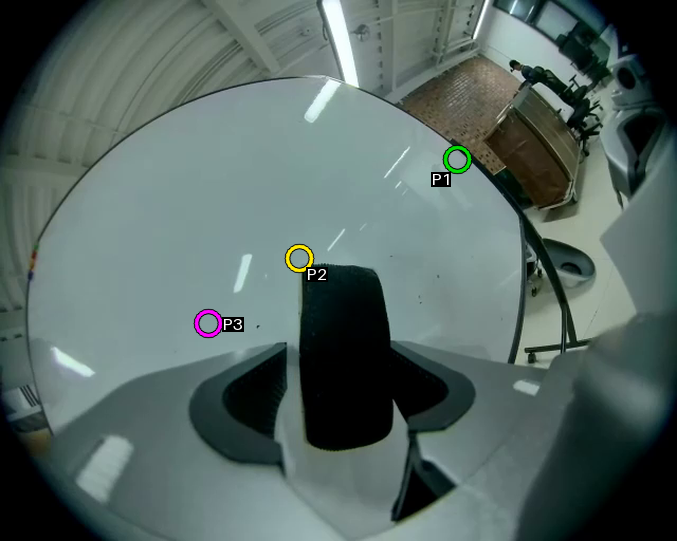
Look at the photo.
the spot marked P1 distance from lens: 0.313 metres
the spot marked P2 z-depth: 0.131 metres
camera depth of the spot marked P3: 0.098 metres
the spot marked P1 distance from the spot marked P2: 0.474 metres
